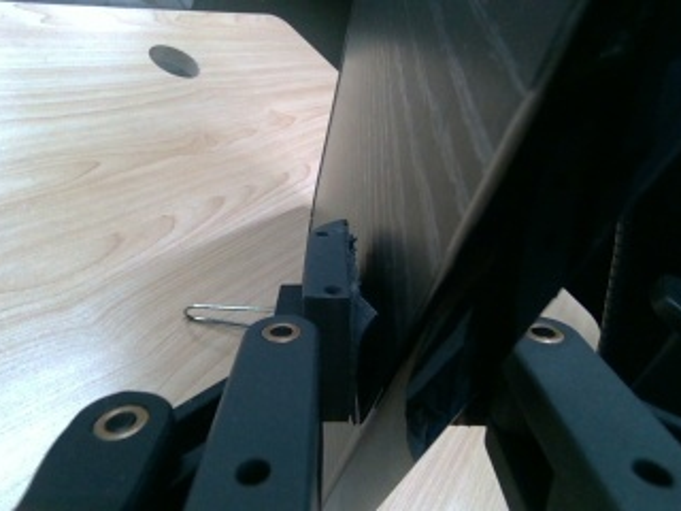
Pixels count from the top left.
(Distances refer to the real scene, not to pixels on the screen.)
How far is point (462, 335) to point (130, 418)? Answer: 47 mm
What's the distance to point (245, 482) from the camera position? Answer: 52 mm
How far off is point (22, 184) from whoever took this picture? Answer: 283 mm
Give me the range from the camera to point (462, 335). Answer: 66 mm
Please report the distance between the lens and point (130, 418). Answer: 61 mm
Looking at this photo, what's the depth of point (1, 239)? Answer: 256 mm
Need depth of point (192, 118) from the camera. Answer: 410 mm
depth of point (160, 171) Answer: 350 mm
